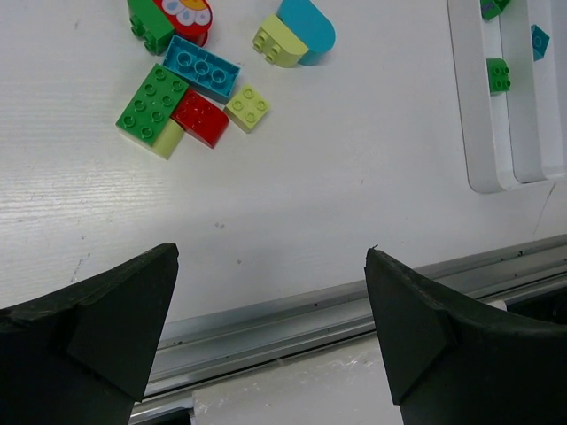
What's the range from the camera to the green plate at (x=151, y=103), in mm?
around 288 millimeters
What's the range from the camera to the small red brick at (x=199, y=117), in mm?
around 311 millimeters
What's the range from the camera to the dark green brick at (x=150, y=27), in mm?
around 285 millimeters
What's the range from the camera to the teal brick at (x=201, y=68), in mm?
around 318 millimeters
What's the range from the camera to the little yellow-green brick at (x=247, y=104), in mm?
around 325 millimeters
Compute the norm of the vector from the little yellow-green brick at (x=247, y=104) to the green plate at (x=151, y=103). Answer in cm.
around 8.6 centimeters
